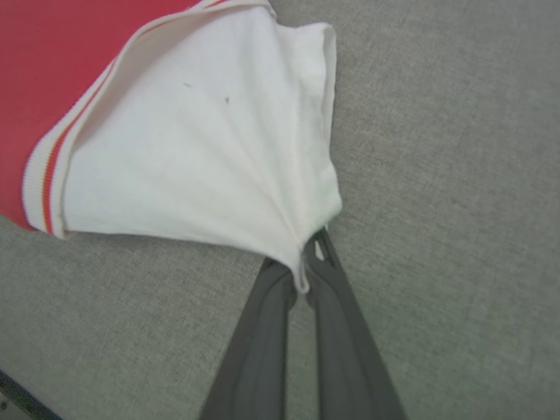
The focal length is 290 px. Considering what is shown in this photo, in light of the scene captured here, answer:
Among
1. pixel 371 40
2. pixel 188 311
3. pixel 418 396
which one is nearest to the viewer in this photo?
pixel 418 396

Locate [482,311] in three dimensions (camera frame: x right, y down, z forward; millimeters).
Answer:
(94, 47, 125)

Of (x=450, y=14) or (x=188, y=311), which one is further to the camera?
(x=450, y=14)

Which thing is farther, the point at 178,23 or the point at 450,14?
the point at 450,14

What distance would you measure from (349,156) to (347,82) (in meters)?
0.048

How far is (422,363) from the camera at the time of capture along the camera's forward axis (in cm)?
12.0

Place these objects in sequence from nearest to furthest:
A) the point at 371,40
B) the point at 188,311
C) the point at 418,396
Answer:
the point at 418,396
the point at 188,311
the point at 371,40

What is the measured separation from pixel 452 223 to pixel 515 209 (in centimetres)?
3.7

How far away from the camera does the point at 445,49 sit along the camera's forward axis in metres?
0.172

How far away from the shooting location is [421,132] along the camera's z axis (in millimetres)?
152

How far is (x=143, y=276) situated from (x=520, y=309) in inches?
7.08

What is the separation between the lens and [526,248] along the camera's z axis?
0.434 feet

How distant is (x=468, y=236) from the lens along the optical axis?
13.4cm

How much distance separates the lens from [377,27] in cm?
17.6

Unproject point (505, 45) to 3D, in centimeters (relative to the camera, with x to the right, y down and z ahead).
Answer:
(15.2, -11.1, 17.6)

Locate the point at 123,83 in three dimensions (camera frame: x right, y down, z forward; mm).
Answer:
(-82, -67, 152)

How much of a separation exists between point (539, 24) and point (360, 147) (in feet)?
0.603

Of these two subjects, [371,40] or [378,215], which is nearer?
[378,215]

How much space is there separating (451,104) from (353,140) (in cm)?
6.6

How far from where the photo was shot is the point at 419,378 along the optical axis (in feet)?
0.386

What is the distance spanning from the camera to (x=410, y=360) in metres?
0.121

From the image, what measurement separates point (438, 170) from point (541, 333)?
9.0 centimetres

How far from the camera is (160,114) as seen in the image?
5.66 inches
